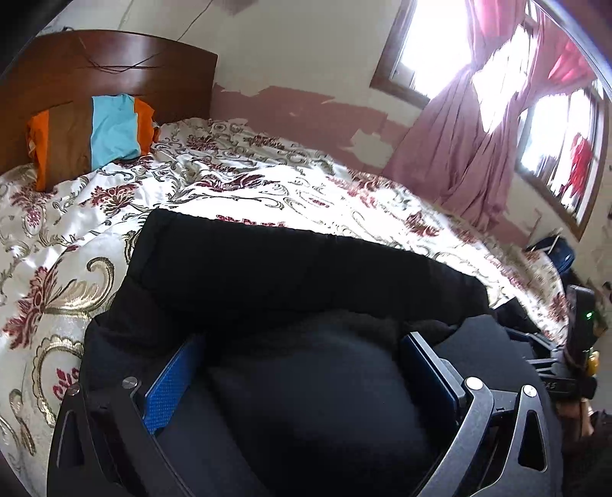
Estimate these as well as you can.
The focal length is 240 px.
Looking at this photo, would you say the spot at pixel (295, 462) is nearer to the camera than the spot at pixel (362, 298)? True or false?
true

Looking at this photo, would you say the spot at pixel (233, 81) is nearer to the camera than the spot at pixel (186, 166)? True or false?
false

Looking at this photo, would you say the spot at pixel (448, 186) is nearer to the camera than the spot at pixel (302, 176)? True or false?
false

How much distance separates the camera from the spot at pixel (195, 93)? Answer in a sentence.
By my estimate, the spot at pixel (195, 93) is 91.5 centimeters from the camera.

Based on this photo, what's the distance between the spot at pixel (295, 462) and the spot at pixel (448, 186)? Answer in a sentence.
The real-world distance between the spot at pixel (295, 462) and the spot at pixel (448, 186) is approximately 124.9 centimeters.

